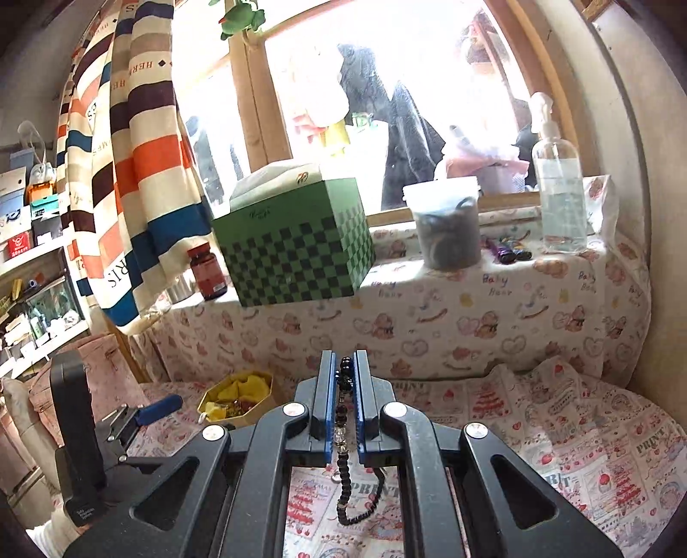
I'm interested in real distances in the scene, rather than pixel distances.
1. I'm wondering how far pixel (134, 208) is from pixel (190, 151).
15.7 centimetres
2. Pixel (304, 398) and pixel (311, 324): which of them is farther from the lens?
pixel (311, 324)
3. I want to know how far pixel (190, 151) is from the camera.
39.9 centimetres
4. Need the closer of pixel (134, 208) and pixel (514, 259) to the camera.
pixel (514, 259)
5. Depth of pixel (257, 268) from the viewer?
32.6 centimetres
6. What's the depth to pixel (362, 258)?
34.3 centimetres
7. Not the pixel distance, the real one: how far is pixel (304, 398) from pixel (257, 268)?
26.5 centimetres
